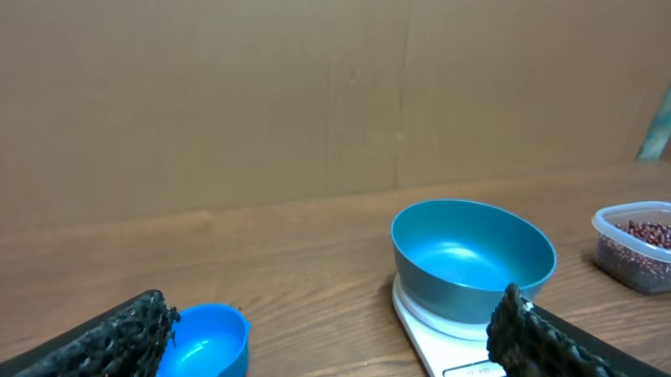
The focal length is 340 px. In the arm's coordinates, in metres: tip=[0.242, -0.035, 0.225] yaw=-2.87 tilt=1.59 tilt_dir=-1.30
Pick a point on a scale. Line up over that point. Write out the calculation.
Scale: pixel (453, 354)
Going straight down, the gripper lands: below the picture
Gap right in the picture ≈ 0.117 m
Gap up in the picture ≈ 0.155 m
Picture right, in the arm's axes = (cos(yaw), sin(yaw)) = (cos(-2.87), sin(-2.87)) = (-0.963, -0.268)
Picture up, in the arm's axes = (-sin(yaw), cos(yaw)) = (0.268, -0.963)
Move = gap right · picture right + gap up · picture up = 0.117 · (-0.963, -0.268) + 0.155 · (0.268, -0.963) = (-0.071, -0.181) m
Target = tip + move = (0.242, -0.035) + (-0.071, -0.181) = (0.171, -0.216) m
Length of the move = √((-0.071)² + (-0.181)²) = 0.194 m
Lined up before moving (within 0.02 m)? 0.194 ≥ 0.02, so no
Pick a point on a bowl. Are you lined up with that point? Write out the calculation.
Bowl: pixel (469, 249)
Going straight down, the gripper lands: below the picture
Gap right in the picture ≈ 0.173 m
Gap up in the picture ≈ 0.288 m
Picture right, in the arm's axes = (cos(yaw), sin(yaw)) = (cos(-2.87), sin(-2.87)) = (-0.963, -0.268)
Picture up, in the arm's axes = (-sin(yaw), cos(yaw)) = (0.268, -0.963)
Move = gap right · picture right + gap up · picture up = 0.173 · (-0.963, -0.268) + 0.288 · (0.268, -0.963) = (-0.089, -0.324) m
Target = tip + move = (0.242, -0.035) + (-0.089, -0.324) = (0.153, -0.359) m
Length of the move = √((-0.089)² + (-0.324)²) = 0.336 m
Lined up (within 0.02 m)? 0.336 ≥ 0.02, so no
